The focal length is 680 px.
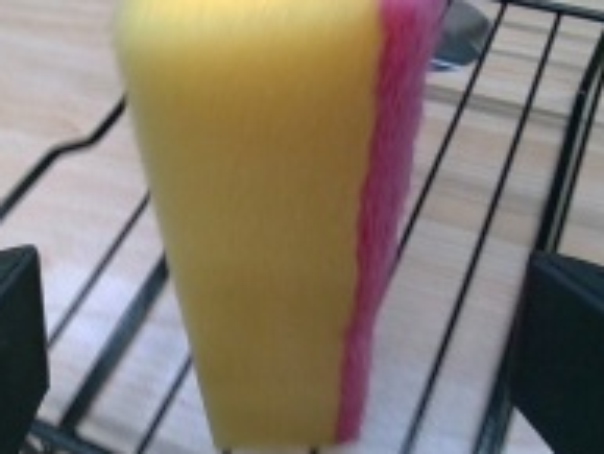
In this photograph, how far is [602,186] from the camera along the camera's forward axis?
0.23m

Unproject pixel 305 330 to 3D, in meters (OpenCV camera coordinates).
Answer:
(0.000, 0.016, 0.107)

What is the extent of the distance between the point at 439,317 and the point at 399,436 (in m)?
0.04

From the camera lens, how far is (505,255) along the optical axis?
8.68 inches

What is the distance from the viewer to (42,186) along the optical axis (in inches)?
9.51

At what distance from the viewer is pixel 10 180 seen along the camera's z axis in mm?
244

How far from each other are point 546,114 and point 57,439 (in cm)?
20.2

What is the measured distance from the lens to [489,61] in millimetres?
276

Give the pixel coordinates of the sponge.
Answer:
(267, 158)

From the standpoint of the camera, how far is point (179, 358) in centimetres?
19.7

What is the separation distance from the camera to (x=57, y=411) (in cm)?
18.6

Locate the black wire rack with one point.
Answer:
[568, 129]

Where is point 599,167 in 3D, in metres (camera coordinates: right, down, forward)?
(0.098, -0.019, 0.240)

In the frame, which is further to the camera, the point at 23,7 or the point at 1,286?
the point at 23,7

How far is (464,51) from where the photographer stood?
278mm

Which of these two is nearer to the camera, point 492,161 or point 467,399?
point 467,399

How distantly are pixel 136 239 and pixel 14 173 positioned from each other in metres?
0.06
